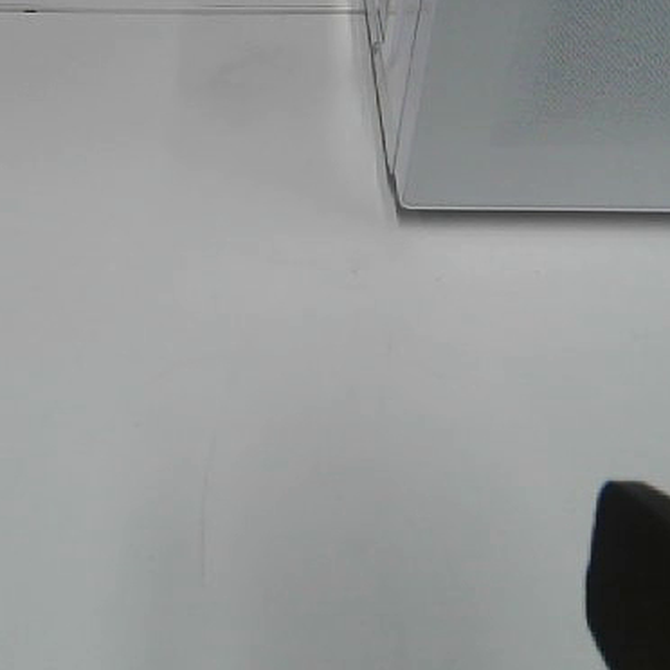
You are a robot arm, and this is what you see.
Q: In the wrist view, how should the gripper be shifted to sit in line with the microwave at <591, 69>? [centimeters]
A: right 19.0 cm, then up 2.9 cm
